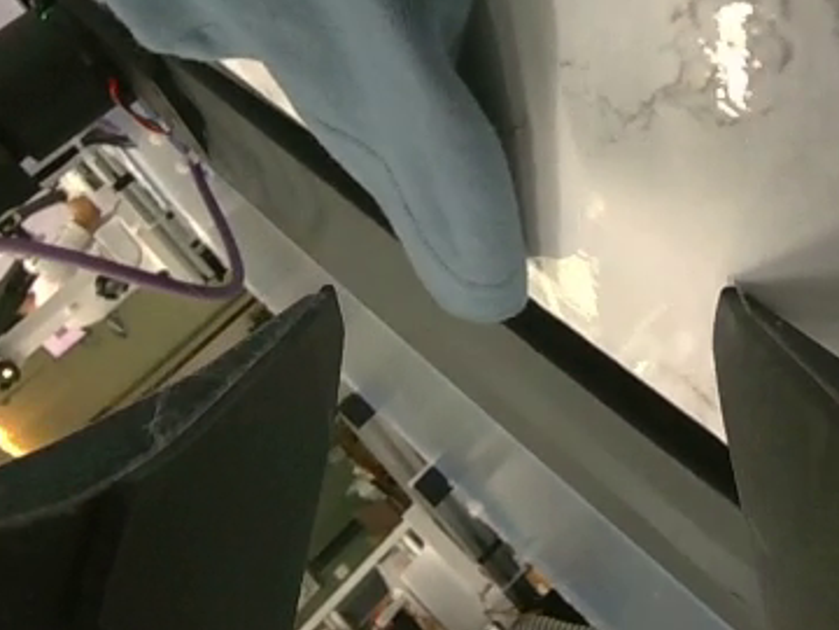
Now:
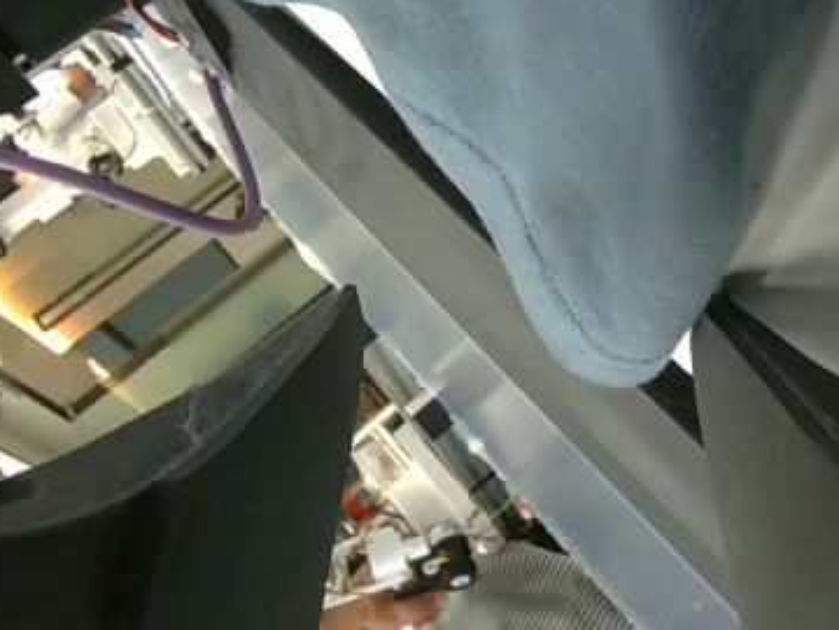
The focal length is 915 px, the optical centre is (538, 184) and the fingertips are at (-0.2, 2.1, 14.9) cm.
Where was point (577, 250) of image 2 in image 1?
[430, 202]
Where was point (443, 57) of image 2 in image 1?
[323, 69]
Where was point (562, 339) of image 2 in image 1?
[441, 284]
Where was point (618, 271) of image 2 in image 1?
[454, 205]
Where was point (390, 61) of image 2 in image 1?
[291, 81]
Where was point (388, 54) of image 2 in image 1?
[288, 75]
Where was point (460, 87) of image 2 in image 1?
[339, 92]
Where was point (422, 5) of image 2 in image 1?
[301, 31]
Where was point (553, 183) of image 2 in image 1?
[407, 152]
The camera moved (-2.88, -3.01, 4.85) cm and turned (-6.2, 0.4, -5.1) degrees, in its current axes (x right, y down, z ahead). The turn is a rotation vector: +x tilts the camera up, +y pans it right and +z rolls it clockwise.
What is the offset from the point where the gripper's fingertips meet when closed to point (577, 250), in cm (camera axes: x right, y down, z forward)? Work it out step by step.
Same point in image 1: (430, 202)
Lens distortion: small
Corrected for the turn = (430, 202) rotated by (6.2, -0.4, 5.1) degrees = (426, 93)
Parallax in y = 93 − 250 = -157 px
Pixels from centre = 93 − 184 = -91 px
Depth = (focal length × move down − pixels from centre × move ahead) / parallax = (915 × (-3.01) − (-91) × 4.85) / (-157) = (-2754.15 − (-441.35)) / (-157) = -2312.8 / (-157) = 14.7 cm
Right of the camera = (x − centre x) × depth / focal length = (577 − 538) × 14.7 / 915 = 0.6 cm
Down from the camera = (y − centre y) × depth / focal length = (250 − 184) × 14.7 / 915 = 1.1 cm
From the fingertips = (right, down, depth) − fingertips = (0.6, 1.1, 14.7) − (-0.2, 2.1, 14.9) = (0.8, -1.0, -0.2) cm
Between the fingers? maybe
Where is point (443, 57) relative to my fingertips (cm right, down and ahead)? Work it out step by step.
Same point in image 1: (323, 69)
Lens distortion: small
Corrected for the turn = (323, 69) rotated by (6.2, -0.4, 5.1) degrees = (327, -53)
Parallax in x = 327 − 443 = -116 px
Pixels from centre = 327 − 538 = -211 px
Depth = (focal length × move right − pixels from centre × move ahead) / parallax = (915 × (-2.88) − (-211) × 4.85) / (-116) = (-2635.2 − (-1023.35)) / (-116) = -1611.85 / (-116) = 13.9 cm
Right of the camera = (x − centre x) × depth / focal length = (443 − 538) × 13.9 / 915 = -1.4 cm
Down from the camera = (y − centre y) × depth / focal length = (57 − 184) × 13.9 / 915 = -1.9 cm
From the fingertips = (right, down, depth) − fingertips = (-1.4, -1.9, 13.9) − (-0.2, 2.1, 14.9) = (-1.2, -4.0, -1.0) cm
Between the fingers? no
